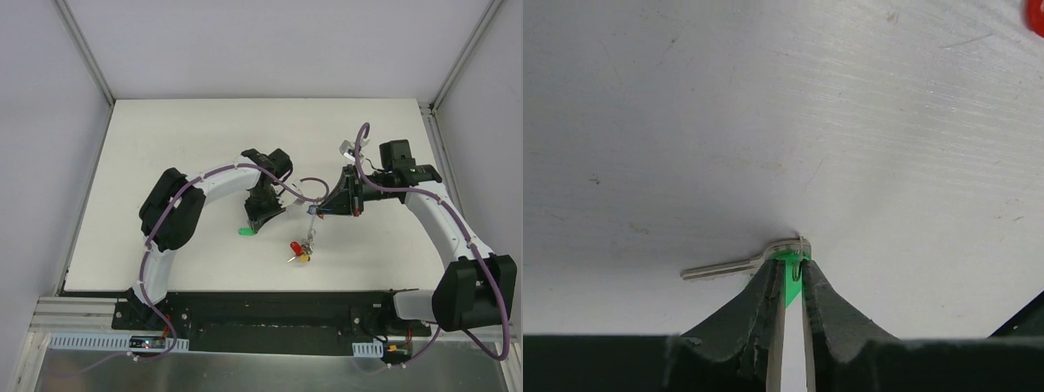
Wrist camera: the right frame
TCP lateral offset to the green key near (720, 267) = Left 29 millimetres.
